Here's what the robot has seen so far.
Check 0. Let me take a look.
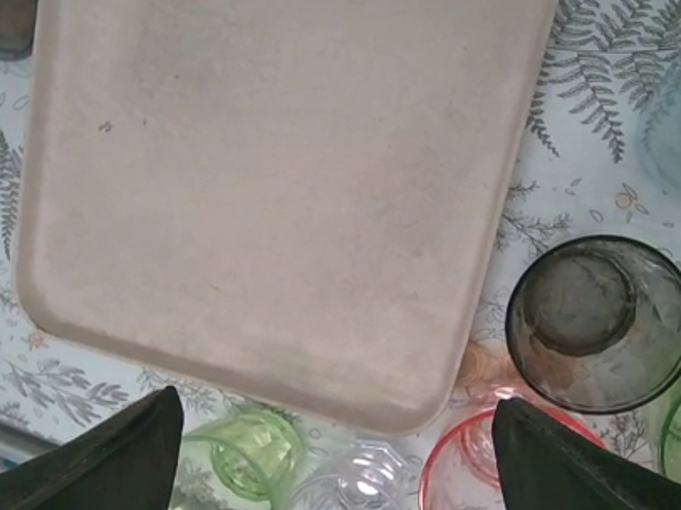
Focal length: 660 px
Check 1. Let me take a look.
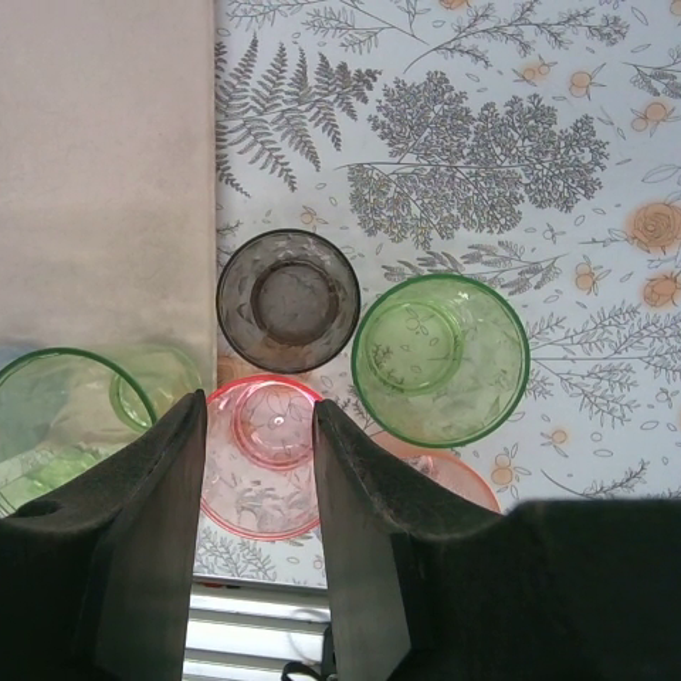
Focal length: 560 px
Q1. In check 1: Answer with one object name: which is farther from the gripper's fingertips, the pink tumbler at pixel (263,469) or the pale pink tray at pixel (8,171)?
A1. pale pink tray

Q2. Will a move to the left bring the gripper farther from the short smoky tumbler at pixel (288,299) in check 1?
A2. Yes.

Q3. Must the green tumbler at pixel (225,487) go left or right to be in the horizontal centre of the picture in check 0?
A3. right

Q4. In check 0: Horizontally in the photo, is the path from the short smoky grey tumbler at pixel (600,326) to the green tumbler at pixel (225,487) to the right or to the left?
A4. left

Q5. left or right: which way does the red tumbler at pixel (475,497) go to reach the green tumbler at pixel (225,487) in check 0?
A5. left

